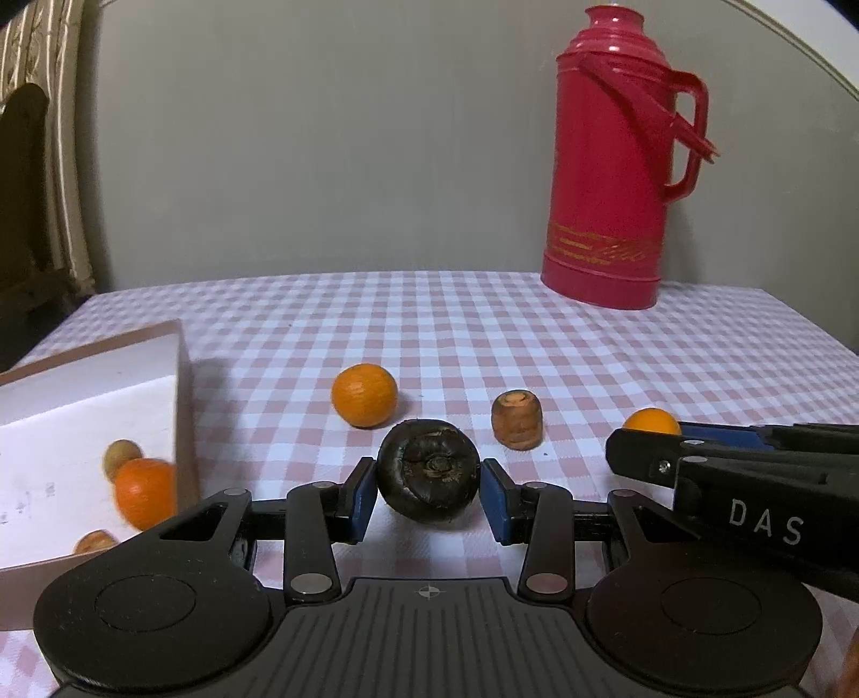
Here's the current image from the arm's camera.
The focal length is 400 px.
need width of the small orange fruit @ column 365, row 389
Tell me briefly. Somewhere near 3.8 cm.
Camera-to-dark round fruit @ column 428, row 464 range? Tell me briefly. About 14.3 cm from the camera.
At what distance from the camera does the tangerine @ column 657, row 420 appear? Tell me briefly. 15.4 cm from the camera.
